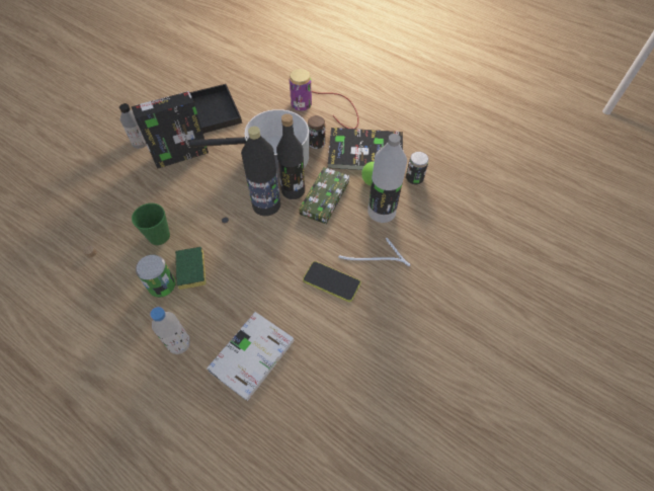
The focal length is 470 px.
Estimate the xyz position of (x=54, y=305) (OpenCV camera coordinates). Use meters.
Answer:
(-0.729, 0.159, 1.270)

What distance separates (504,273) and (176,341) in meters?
0.904

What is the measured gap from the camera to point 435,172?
153.0cm

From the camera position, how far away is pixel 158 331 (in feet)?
3.554

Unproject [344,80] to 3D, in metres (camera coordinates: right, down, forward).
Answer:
(0.068, -0.631, 1.777)

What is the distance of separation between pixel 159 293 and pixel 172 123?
520 mm

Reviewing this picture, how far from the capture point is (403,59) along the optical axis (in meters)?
1.850

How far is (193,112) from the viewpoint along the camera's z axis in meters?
1.418

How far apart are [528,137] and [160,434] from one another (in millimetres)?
1466

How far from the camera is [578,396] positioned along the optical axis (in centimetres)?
114.1

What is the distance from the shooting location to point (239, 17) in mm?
1992

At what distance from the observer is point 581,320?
124.9 cm

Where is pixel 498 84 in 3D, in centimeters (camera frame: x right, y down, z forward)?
(66.0, -61.9, 177.2)

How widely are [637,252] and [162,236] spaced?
1393 millimetres

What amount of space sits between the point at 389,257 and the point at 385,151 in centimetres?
31.3

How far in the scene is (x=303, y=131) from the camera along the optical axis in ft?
5.037

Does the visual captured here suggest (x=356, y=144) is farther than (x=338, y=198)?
Yes

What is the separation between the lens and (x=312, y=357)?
1.193 metres

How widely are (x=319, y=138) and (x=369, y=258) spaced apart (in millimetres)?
460
